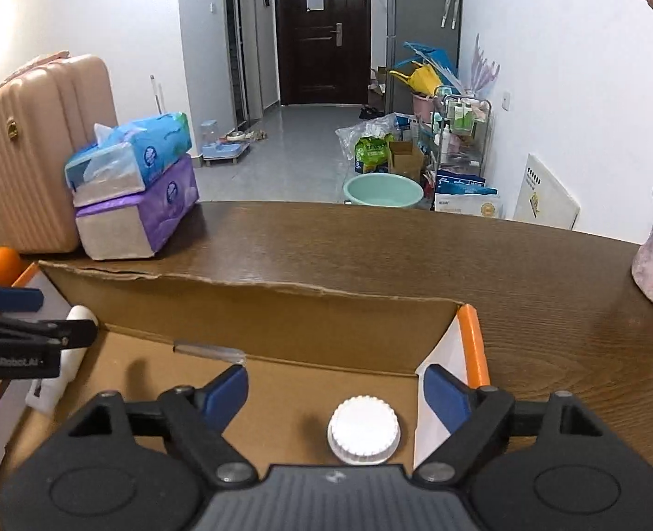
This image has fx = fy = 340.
- How distant is the spot at pixel (480, 305) from the spot at pixel (76, 94)?
(1) 47.4 cm
(2) 31.6 cm
- (1)
- Say the depth of the spot at pixel (338, 249).
(1) 19.6 cm
(2) 33.2 cm
(3) 95.1 cm
(4) 56.2 cm
- (2)
- How far is the spot at pixel (623, 393) from me, looking through this camera?
(1) 11.3 cm
(2) 17.9 cm
- (2)
- Depth reading at the spot at pixel (480, 305)?
(1) 116.9 cm
(2) 26.5 cm
(3) 12.7 cm
(4) 55.7 cm
- (2)
- Does the gap between the lens and the spot at pixel (237, 287) exceed 9 cm?
(1) No
(2) Yes
- (2)
- Distance from the spot at pixel (338, 249) to the spot at pixel (237, 287)?
(1) 8.5 cm
(2) 4.6 cm
(3) 28.6 cm
(4) 15.6 cm
- (4)
- Figure out whether the spot at pixel (76, 94) or the spot at pixel (434, 339) is nearer the camera.
(1) the spot at pixel (434, 339)
(2) the spot at pixel (76, 94)
- (1)
- Say the depth of the spot at pixel (365, 409).
(1) 10.5 cm
(2) 18.1 cm
(3) 53.5 cm
(4) 31.1 cm
- (2)
